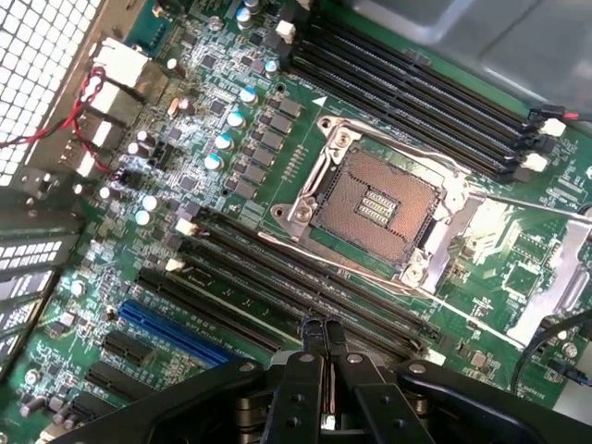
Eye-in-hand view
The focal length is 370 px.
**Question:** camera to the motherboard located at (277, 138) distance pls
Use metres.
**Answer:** 0.198 meters, roughly.

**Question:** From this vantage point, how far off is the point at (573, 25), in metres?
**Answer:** Depth: 0.144 meters.

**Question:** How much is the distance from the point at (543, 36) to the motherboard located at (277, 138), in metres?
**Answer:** Roughly 0.129 meters in a straight line.

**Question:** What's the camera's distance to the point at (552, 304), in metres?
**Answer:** 0.144 meters or so.

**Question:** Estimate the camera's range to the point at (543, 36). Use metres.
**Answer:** The depth is 0.156 meters.

